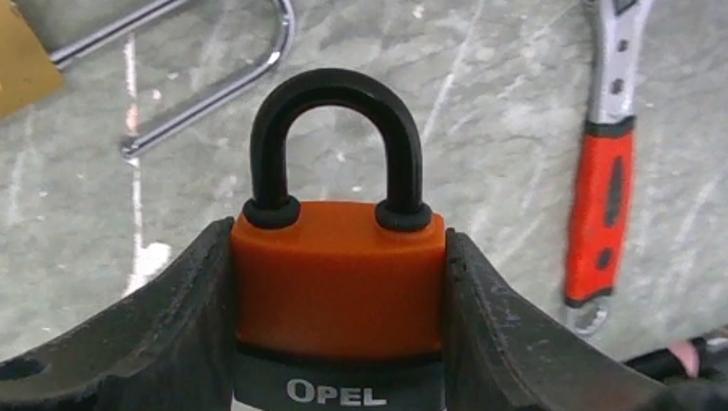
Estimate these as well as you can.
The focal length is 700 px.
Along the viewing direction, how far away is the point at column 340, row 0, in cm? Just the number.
26.9
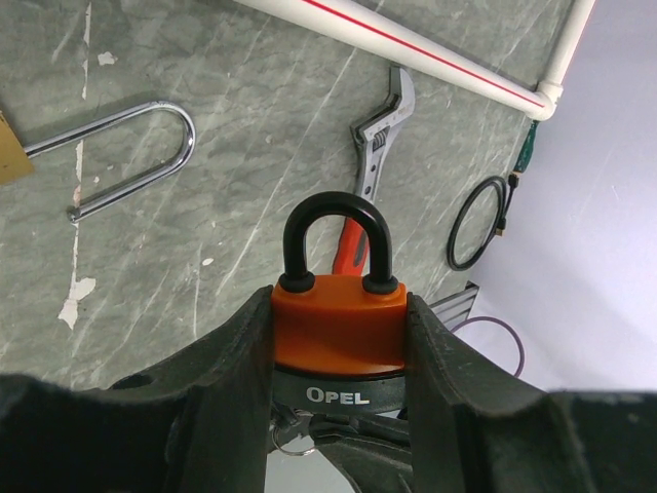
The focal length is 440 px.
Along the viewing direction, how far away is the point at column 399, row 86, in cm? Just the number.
36.0
